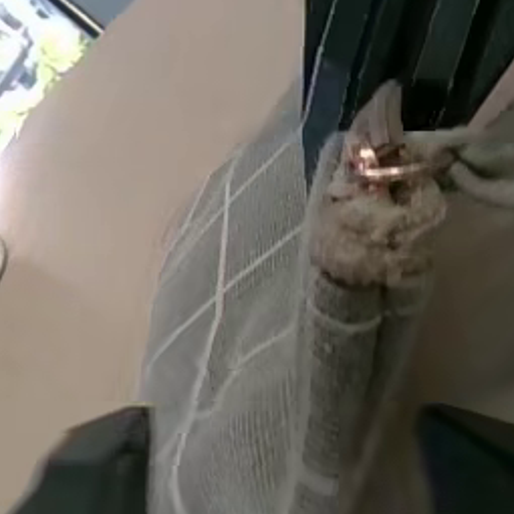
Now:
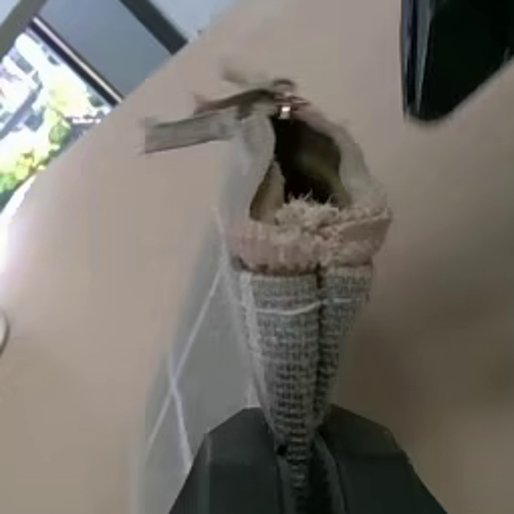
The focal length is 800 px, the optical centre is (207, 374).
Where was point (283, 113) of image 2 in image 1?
on the gripper
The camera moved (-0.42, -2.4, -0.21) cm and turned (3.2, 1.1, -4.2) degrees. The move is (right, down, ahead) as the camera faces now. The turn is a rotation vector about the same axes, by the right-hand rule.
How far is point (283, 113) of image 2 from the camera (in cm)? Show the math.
Same point in image 1: it moves with the camera, so can't triangulate
Depth ≈ 9.0 cm
